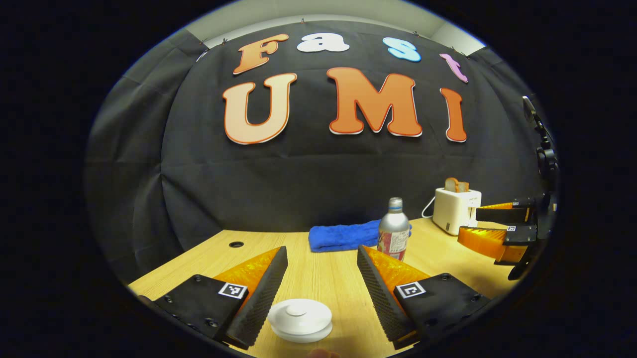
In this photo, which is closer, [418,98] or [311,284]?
[311,284]

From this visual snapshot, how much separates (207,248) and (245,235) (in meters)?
0.183

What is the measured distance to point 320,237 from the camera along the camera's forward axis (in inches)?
19.48

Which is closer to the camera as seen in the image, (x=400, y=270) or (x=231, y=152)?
(x=400, y=270)

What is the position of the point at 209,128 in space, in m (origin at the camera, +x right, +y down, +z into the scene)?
(-0.465, -0.264, 0.530)

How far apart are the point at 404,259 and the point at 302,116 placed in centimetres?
61.7

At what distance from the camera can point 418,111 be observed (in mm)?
494

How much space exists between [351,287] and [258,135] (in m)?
0.616

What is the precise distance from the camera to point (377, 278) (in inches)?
3.35

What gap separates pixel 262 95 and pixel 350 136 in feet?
1.315

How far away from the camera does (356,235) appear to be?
1.631 feet

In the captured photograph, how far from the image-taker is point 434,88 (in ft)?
1.511

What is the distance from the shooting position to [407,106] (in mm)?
492

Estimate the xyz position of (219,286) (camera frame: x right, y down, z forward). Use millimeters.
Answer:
(-58, 69, 60)

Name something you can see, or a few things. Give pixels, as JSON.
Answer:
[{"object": "teacup", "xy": [300, 317]}]

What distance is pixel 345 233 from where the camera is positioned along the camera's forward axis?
516mm

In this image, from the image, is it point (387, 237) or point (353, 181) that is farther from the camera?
point (353, 181)

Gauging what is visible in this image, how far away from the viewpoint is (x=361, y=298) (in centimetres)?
21.7
